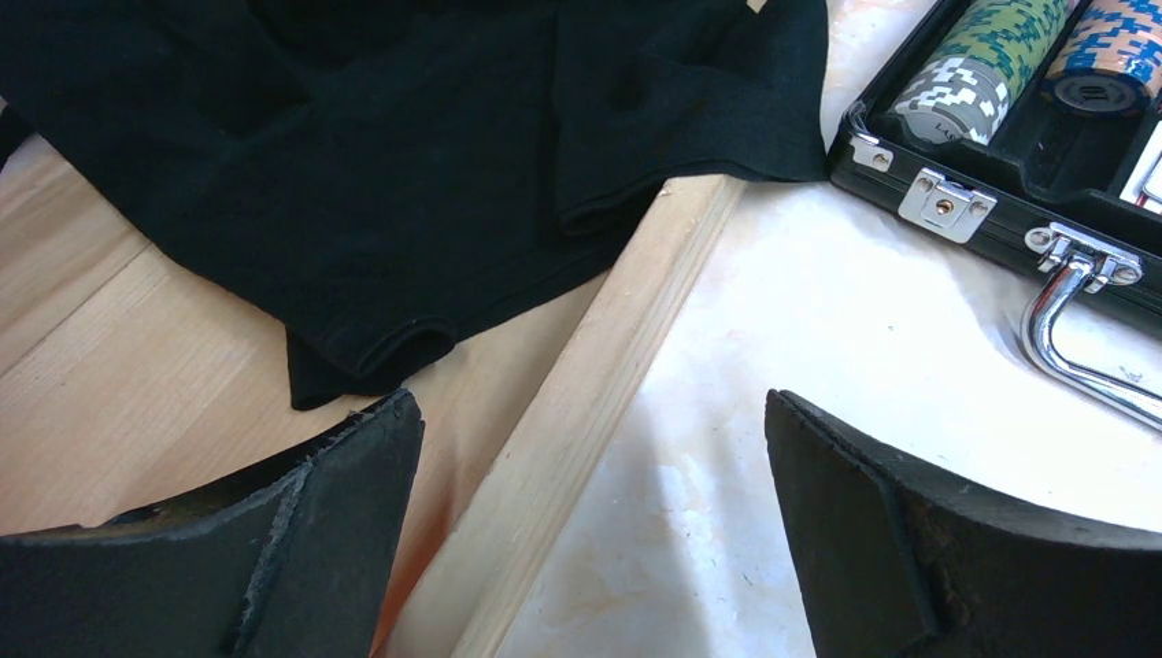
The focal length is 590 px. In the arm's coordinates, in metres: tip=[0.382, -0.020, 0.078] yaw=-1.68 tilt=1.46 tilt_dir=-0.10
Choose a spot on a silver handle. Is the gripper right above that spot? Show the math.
Silver handle: pixel (1116, 391)
Spot straight below the gripper: (595, 433)
Offset right in the image ≈ 0.182 m
Offset up in the image ≈ 0.029 m
Image right, in the arm's axes = (cos(yaw), sin(yaw)) = (cos(-1.68), sin(-1.68)) = (-0.109, -0.994)
Image up, in the arm's axes = (-sin(yaw), cos(yaw)) = (0.994, -0.109)
Move = offset right * image right + offset up * image up = 0.182 * (-0.109, -0.994) + 0.029 * (0.994, -0.109) = (0.009, -0.184) m
New position = tip + move = (0.382, -0.020) + (0.009, -0.184) = (0.391, -0.204) m
Distance to move = sqrt(0.009^2 + (-0.184)^2) = 0.184 m
Lined up (within 0.02 m)? 0.184 >= 0.02, so no
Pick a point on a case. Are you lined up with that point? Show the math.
Case: pixel (1014, 198)
Spot straight below the gripper: (595, 433)
Offset right in the image ≈ 0.150 m
Offset up in the image ≈ 0.088 m
Image right, in the arm's axes = (cos(yaw), sin(yaw)) = (cos(-1.68), sin(-1.68)) = (-0.109, -0.994)
Image up, in the arm's axes = (-sin(yaw), cos(yaw)) = (0.994, -0.109)
Move = offset right * image right + offset up * image up = 0.150 * (-0.109, -0.994) + 0.088 * (0.994, -0.109) = (0.071, -0.159) m
New position = tip + move = (0.382, -0.020) + (0.071, -0.159) = (0.453, -0.179) m
Distance to move = sqrt(0.071^2 + (-0.159)^2) = 0.174 m
Lined up (within 0.02 m)? 0.174 >= 0.02, so no
